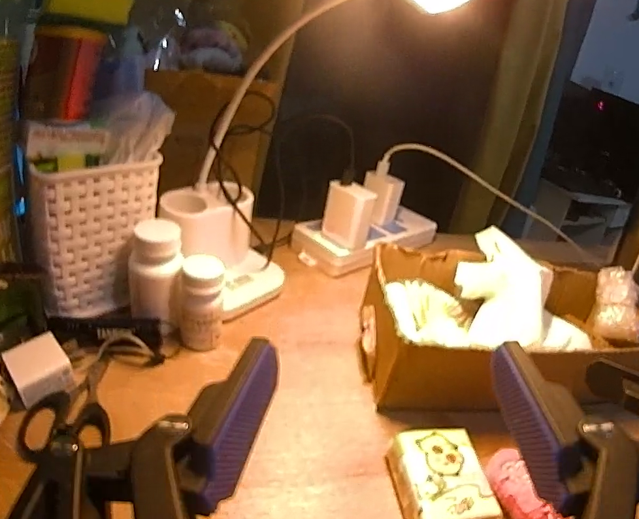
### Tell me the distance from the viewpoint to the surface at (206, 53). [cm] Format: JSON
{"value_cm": 35.3}

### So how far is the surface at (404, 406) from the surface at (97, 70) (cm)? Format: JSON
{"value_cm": 30.5}

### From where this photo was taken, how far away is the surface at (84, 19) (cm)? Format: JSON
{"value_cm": 18.3}

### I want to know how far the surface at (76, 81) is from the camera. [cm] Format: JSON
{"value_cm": 20.1}

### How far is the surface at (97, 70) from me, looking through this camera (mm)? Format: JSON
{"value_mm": 217}

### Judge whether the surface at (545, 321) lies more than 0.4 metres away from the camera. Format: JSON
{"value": false}

